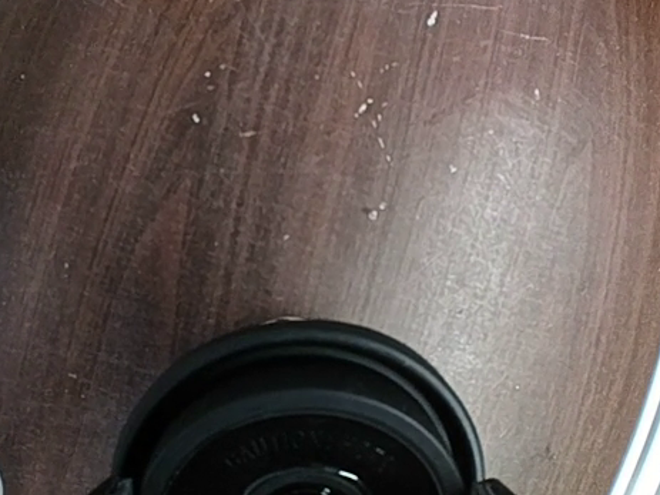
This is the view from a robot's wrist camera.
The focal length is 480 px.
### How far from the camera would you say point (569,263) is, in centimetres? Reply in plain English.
Looking through the camera, point (569,263) is about 22.2 cm away.

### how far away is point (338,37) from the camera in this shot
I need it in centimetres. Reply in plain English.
The z-distance from the camera to point (338,37) is 21.2 cm.

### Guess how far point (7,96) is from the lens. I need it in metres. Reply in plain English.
The range from the camera to point (7,96) is 0.195 m.

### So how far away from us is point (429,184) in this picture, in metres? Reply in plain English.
In camera coordinates, point (429,184) has a depth of 0.215 m.

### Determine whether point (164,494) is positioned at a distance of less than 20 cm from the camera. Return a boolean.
true

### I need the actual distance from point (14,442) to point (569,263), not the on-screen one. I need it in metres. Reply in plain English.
Point (14,442) and point (569,263) sit about 0.295 m from each other.

